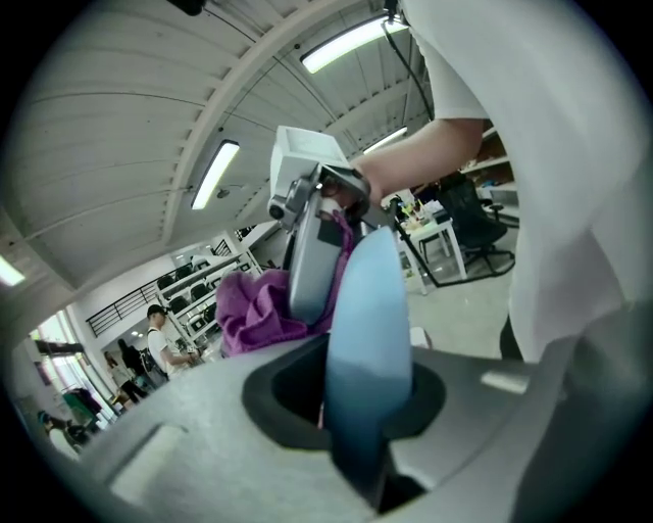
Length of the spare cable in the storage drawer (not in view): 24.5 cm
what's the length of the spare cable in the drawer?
The spare cable is 24.5 cm long.
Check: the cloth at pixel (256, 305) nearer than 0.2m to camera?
yes
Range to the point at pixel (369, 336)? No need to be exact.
0.06m
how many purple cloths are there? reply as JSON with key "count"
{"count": 1}
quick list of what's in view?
A purple cloth, a gripper with a light blue finger, a person's arm and white shirt, people in the background, a black office chair, a white table, shelves and ceiling lights.
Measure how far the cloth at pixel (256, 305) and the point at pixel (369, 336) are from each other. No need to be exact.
0.08m
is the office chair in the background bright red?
No, the office chair is black.
